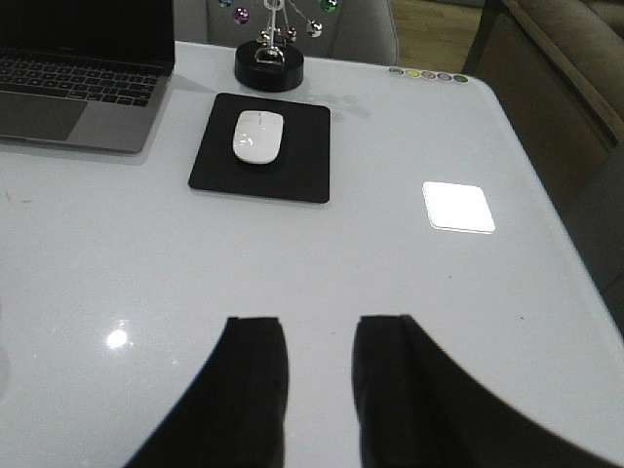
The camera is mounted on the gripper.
<question>From where this photo was taken, how far away is the surface at <291, 192>?
A. 118.1 cm B. 56.0 cm</question>
<answer>B</answer>
<question>From where this photo was taken, how far away is the surface at <376, 435>?
A. 1.0 cm B. 4.0 cm C. 8.0 cm D. 2.1 cm</question>
<answer>C</answer>
<question>From where this photo was taken, how far away is the surface at <167, 284>?
A. 301.1 cm B. 159.9 cm C. 45.1 cm D. 84.9 cm</question>
<answer>C</answer>
<question>From where this photo was taken, how far away is the surface at <517, 54>?
A. 1248.9 cm B. 139.2 cm C. 601.1 cm D. 289.3 cm</question>
<answer>B</answer>
